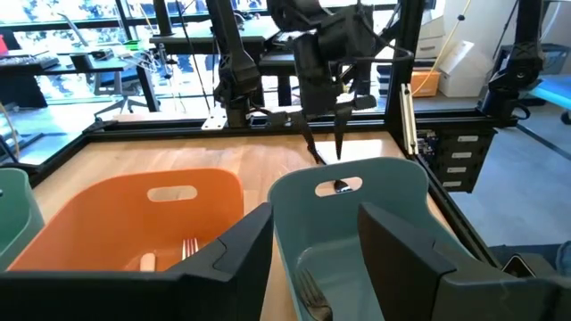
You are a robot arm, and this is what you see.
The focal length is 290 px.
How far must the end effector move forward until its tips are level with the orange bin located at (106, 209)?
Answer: 20.4 centimetres.
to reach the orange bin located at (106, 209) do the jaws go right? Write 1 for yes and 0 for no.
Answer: 0
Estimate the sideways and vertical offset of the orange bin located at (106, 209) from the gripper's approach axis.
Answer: 22.7 centimetres left; 11.3 centimetres down.
